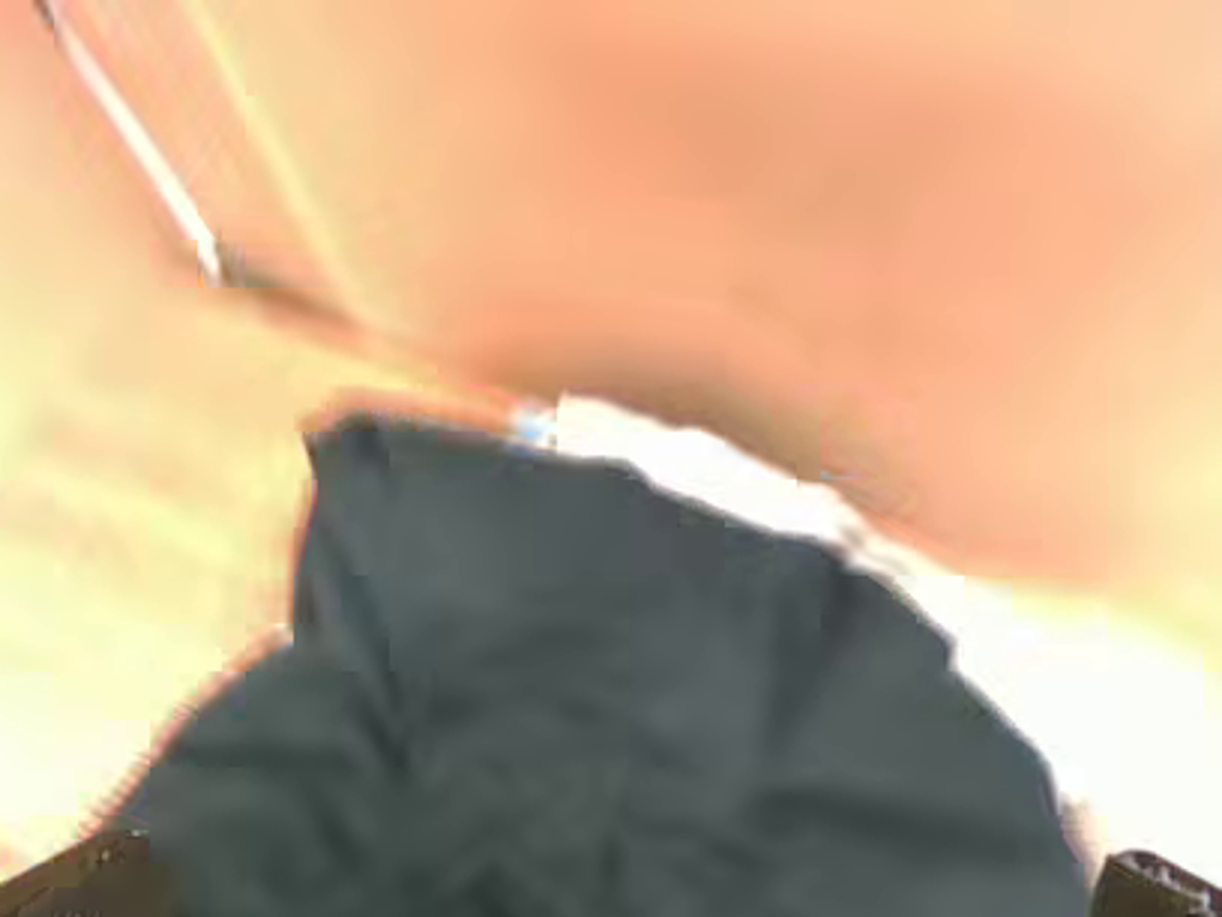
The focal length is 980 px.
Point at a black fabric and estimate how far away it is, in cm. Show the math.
Location: (606, 822)
Edge pixels: (169, 749), (1028, 749)
Size in the image = 1028 − 169 = 859 px
Physical size ≈ 25.2 cm
Distance = focal length × physical size / size in the image = 980 × 25.2 / 859 = 28.7 cm
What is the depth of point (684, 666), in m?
0.286
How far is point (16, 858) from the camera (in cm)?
36.7
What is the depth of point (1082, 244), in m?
0.236
